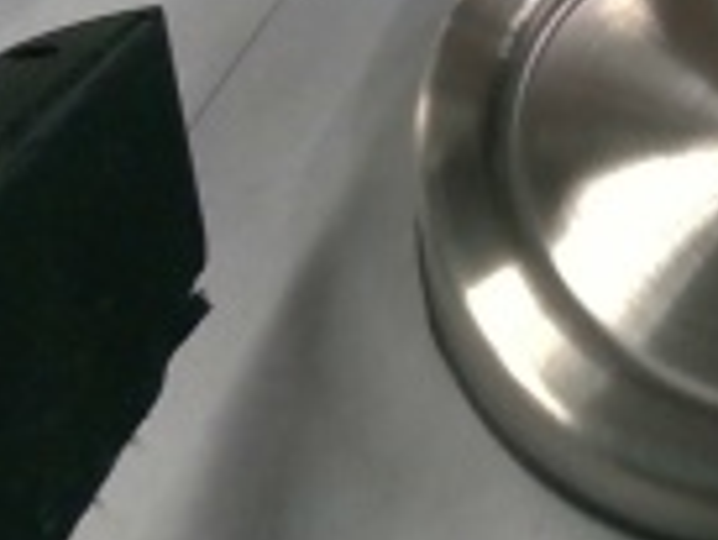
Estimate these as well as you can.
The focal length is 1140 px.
> Kindly provide the distance between the surface at (144, 238) and the surface at (652, 390).
(A) 2.7 cm
(B) 4.4 cm
(B) 4.4 cm
> Estimate depth: the surface at (652, 390).
(A) 6.8 cm
(B) 9.8 cm
(B) 9.8 cm
> From this vantage point, how far off is the surface at (144, 238)?
(A) 8.8 cm
(B) 21.2 cm
(C) 5.6 cm
(D) 13.6 cm
(A) 8.8 cm
